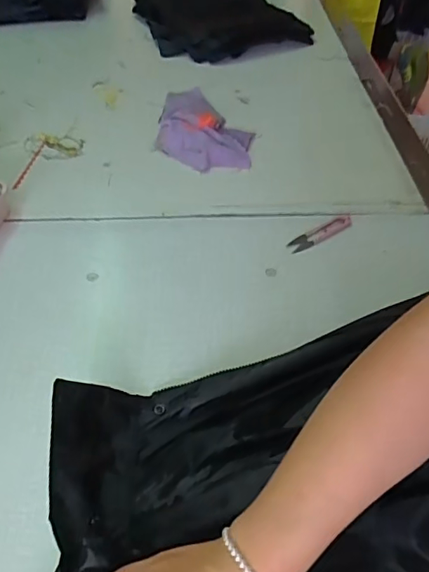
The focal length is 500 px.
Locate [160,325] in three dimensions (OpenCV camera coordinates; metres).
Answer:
(-0.062, 0.046, 0.567)

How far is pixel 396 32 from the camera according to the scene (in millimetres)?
2245

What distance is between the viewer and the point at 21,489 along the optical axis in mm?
449

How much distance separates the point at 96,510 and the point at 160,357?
6.61 inches

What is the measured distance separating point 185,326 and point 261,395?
131mm

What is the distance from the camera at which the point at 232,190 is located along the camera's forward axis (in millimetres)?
732

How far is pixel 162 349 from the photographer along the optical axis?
54.6 centimetres

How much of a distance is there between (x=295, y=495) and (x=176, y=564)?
0.320 ft

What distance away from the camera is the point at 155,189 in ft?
2.41

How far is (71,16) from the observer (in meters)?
1.12

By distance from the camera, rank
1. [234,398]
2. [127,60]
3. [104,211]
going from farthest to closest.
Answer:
1. [127,60]
2. [104,211]
3. [234,398]

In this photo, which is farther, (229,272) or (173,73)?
(173,73)

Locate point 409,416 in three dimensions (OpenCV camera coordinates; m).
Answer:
(0.125, 0.083, 0.319)

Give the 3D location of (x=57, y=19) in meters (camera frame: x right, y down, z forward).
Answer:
(-0.355, -0.603, 1.122)

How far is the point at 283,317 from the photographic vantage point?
1.897ft

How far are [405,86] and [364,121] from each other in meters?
1.21

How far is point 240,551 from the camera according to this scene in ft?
1.10

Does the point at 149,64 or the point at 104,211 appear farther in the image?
the point at 149,64

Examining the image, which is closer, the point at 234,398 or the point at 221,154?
the point at 234,398

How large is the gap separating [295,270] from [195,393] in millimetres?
216

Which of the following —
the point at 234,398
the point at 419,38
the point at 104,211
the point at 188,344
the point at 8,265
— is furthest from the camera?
the point at 419,38

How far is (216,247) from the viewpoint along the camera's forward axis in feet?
2.12

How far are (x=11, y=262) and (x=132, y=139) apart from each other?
322mm
